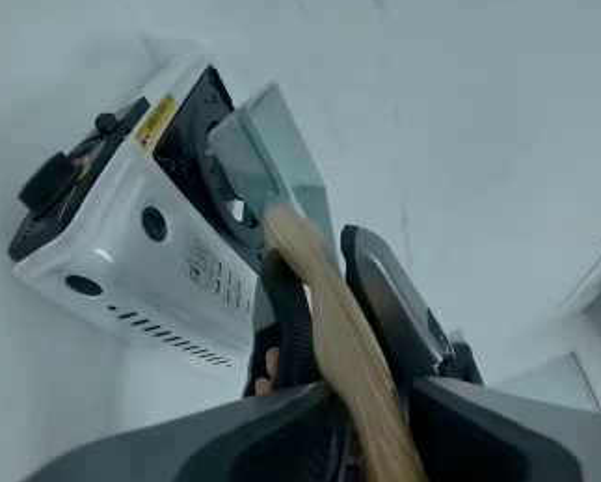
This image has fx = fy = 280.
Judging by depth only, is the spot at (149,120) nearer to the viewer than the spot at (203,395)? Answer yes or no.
Yes.

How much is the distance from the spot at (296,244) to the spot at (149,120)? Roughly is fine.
Approx. 17 centimeters.

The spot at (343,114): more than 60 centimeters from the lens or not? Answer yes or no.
No.

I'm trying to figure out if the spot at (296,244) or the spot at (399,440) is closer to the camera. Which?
The spot at (399,440).

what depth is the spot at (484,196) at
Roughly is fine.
Approx. 58 centimeters.

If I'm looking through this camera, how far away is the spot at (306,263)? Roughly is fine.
Approx. 12 centimeters.

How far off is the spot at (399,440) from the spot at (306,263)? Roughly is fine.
Approx. 8 centimeters.

